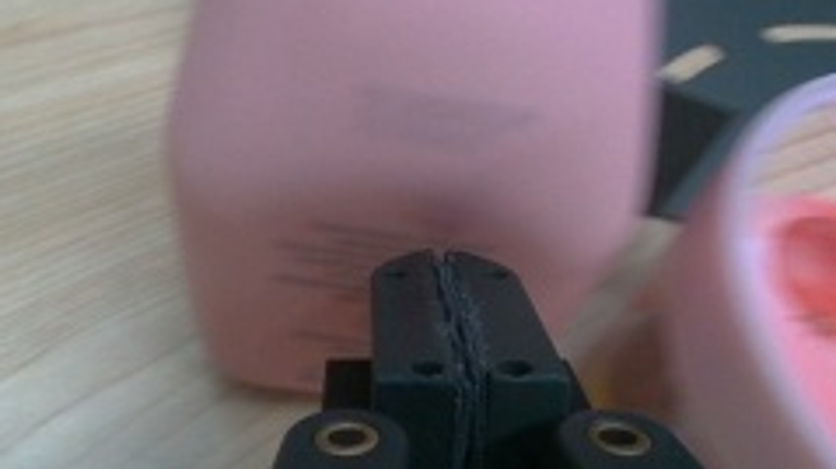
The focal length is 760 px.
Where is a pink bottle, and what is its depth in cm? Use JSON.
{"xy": [414, 103], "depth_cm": 8.8}
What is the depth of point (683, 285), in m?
0.113
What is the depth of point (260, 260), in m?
0.112
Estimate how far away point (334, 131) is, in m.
0.091
